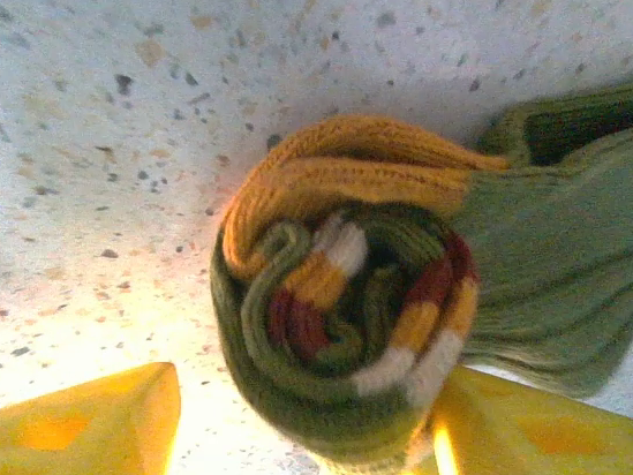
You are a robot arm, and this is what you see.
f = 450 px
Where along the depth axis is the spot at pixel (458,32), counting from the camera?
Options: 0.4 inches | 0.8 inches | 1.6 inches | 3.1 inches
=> 3.1 inches
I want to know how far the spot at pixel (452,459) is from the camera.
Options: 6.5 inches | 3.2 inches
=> 3.2 inches
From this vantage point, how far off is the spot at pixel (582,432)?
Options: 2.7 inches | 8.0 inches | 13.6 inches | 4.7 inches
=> 2.7 inches
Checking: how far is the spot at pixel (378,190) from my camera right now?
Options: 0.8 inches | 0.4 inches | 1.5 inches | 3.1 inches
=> 3.1 inches
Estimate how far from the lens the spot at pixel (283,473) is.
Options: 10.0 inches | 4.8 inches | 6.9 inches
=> 6.9 inches
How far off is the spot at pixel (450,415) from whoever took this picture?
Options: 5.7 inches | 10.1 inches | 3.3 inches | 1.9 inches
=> 3.3 inches
